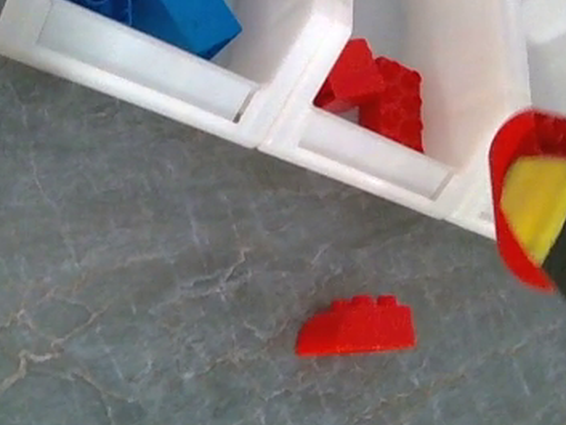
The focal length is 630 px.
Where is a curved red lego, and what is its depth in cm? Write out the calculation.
Location: (356, 324)
Endpoints: (300, 329), (412, 320)
Apparent span = sqrt((412 - 300)^2 + (329 - 320)^2) = 112 px
Physical span ≈ 5.3 cm
Depth = focal length * physical span / apparent span = 630 * 5.3 / 112 = 29.8 cm
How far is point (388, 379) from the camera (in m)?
0.317
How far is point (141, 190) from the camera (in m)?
0.280
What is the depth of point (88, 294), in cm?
25.2
